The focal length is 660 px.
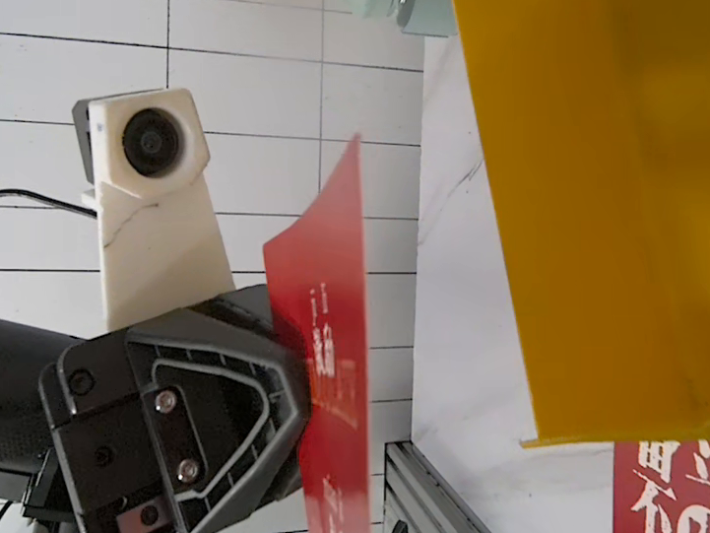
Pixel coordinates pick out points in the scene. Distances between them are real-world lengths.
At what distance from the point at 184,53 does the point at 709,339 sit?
62.8cm

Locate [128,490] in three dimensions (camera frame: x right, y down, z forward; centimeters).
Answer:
(-7.1, 6.6, 21.3)

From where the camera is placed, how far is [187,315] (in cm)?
20.8

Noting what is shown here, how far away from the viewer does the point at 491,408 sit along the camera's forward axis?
1.725 ft

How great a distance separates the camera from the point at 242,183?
28.66 inches

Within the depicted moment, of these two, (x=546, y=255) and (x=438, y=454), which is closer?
(x=546, y=255)

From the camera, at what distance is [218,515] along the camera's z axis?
0.20m

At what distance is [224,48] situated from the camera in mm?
718

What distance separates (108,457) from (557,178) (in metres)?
0.17

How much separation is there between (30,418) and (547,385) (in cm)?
20.2

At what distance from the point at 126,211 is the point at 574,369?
15.8 cm

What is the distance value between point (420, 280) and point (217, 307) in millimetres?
493

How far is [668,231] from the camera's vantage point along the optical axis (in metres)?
0.22

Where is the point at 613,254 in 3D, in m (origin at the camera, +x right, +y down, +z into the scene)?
(0.087, -0.004, 0.221)

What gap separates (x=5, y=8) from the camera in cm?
66.9

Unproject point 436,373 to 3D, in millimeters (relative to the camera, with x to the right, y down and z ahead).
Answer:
(80, 98, 649)

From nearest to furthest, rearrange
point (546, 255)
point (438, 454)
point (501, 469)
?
point (546, 255) < point (501, 469) < point (438, 454)

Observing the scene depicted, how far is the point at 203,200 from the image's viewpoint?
0.25 meters

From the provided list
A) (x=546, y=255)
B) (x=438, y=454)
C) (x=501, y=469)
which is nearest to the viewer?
(x=546, y=255)

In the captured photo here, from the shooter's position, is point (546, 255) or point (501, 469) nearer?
point (546, 255)

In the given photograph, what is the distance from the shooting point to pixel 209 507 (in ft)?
0.65

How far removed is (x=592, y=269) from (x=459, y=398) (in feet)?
1.27
